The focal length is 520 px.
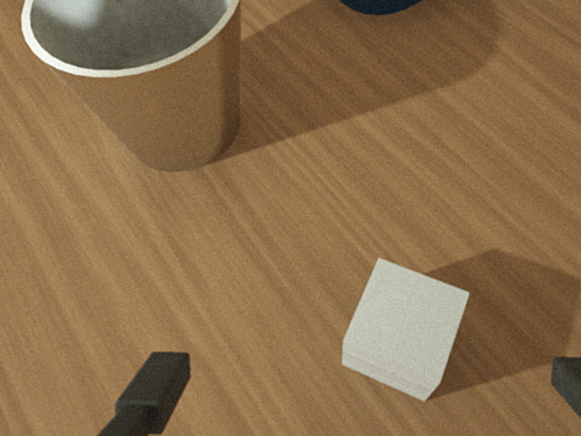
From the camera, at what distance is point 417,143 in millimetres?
253

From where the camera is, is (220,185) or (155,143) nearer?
(155,143)

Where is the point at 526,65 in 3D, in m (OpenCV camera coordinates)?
(0.124, -0.080, 0.272)

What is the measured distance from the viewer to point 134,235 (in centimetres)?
24.0

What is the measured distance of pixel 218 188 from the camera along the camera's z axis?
0.25 m

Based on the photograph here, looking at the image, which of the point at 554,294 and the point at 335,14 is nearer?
the point at 554,294

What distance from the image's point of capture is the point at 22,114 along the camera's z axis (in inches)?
11.12

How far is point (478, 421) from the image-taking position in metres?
0.19

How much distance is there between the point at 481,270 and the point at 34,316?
193 mm

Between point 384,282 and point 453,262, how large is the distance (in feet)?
0.17

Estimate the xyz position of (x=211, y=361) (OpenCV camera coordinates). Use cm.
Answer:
(-3.2, 5.8, 20.9)

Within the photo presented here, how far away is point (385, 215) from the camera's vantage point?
0.772ft

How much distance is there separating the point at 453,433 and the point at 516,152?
0.13 metres

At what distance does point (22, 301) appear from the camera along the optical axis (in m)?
0.23

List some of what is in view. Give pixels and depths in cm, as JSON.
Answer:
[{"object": "cup", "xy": [158, 98], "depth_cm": 19.7}, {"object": "cube", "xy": [404, 329], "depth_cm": 17.6}]

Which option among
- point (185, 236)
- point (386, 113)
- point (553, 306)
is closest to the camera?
point (553, 306)

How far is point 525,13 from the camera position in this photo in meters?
0.29

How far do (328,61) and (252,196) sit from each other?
0.09m
